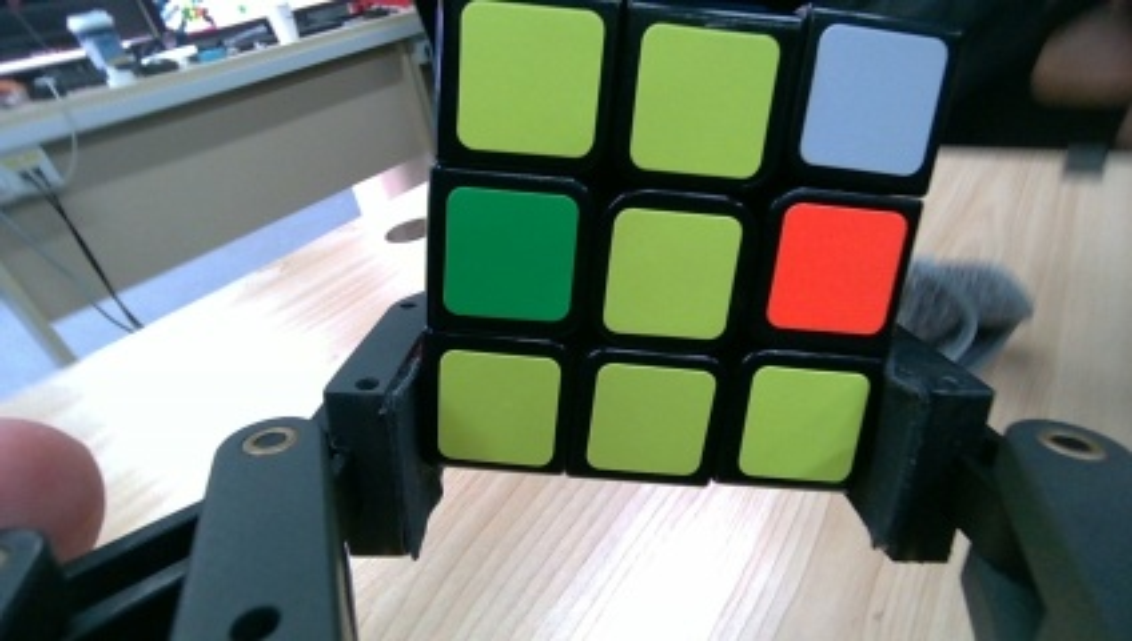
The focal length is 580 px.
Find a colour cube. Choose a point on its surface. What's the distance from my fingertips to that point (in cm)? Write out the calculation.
Where the fingertips would meet: pixel (616, 330), depth ≈ 11.2 cm
Colour cube: pixel (684, 142), depth ≈ 7.2 cm
Ahead = object depth − fingertip depth = 7.2 − 11.2 = -4.0 cm
Right of the fingertips ≈ 0.5 cm
Down from the fingertips ≈ -2.4 cm
Total distance = √(ahead² + right² + down²) = √((-4.0)² + 0.5² + (-2.4)²) = 4.7 cm
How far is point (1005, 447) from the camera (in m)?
0.070
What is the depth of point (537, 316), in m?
0.078
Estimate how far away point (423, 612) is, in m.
0.199
